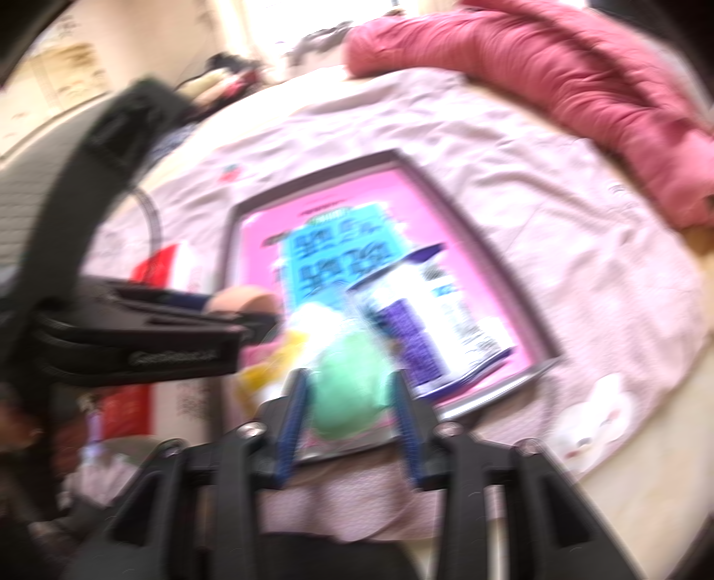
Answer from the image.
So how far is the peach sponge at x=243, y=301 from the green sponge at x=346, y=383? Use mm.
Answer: 82
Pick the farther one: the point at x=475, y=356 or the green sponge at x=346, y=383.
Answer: point at x=475, y=356
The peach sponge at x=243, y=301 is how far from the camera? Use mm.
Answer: 154
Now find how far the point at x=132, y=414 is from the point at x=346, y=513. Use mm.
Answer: 148
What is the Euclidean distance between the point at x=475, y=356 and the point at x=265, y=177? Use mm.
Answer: 397
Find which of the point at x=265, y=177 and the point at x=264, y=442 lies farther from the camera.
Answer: point at x=265, y=177
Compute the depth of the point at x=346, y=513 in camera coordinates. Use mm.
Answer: 142
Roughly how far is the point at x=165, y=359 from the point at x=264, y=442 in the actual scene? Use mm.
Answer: 42
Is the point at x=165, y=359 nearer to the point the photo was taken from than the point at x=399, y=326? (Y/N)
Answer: Y.
